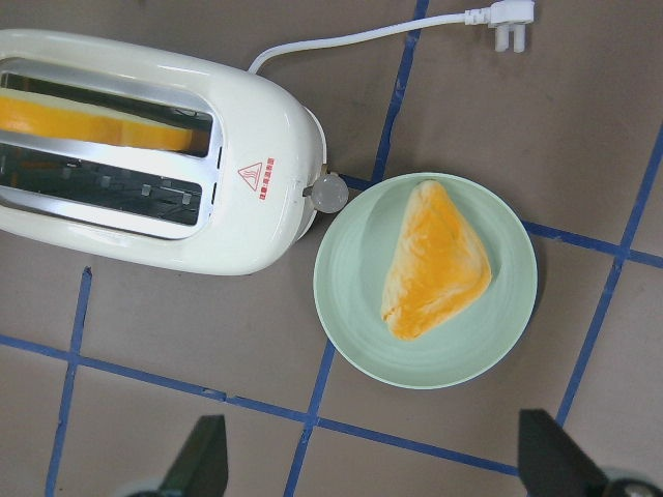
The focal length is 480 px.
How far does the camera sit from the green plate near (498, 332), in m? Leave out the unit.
0.446
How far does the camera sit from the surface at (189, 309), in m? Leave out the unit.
0.464
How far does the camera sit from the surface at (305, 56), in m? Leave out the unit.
0.422
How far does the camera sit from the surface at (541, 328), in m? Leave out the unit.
0.455
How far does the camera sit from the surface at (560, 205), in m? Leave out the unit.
0.436
